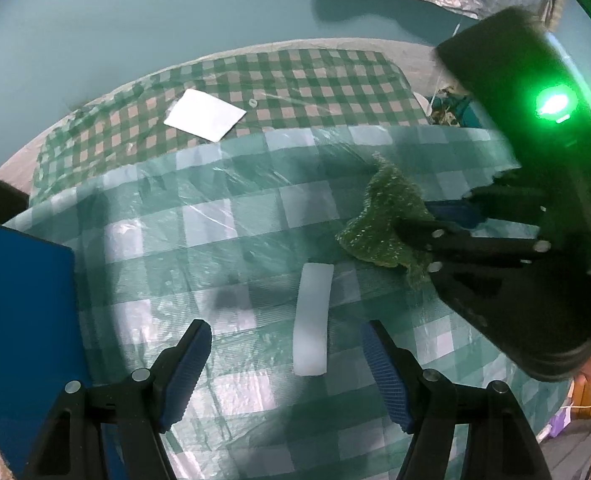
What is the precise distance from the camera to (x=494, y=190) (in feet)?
0.37

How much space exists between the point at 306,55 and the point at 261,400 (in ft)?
2.54

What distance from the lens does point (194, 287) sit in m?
0.15

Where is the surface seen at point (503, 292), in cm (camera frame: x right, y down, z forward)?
(7.5, 1.7, 6.9)

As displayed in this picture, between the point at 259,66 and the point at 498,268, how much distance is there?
0.70 metres

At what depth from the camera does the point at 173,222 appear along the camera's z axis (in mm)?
163

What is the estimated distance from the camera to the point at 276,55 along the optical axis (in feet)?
1.90

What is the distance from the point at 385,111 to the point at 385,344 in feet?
2.21

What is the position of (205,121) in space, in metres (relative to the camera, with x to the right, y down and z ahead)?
(-0.209, -0.282, 0.536)

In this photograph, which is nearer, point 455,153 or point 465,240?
point 465,240

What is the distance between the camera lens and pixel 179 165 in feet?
0.56

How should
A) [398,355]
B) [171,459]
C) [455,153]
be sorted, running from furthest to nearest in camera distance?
[455,153]
[171,459]
[398,355]

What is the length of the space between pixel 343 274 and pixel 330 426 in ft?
0.36

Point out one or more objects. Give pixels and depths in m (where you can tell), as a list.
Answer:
- white paper sheet [204, 115]: 0.539 m
- white foam strip [313, 318]: 0.149 m
- blue-sided cardboard box [13, 316]

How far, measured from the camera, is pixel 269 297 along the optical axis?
15.9 cm

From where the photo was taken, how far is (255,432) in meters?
0.14

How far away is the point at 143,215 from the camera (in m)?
0.16

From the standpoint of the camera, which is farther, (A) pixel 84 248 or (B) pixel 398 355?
(A) pixel 84 248
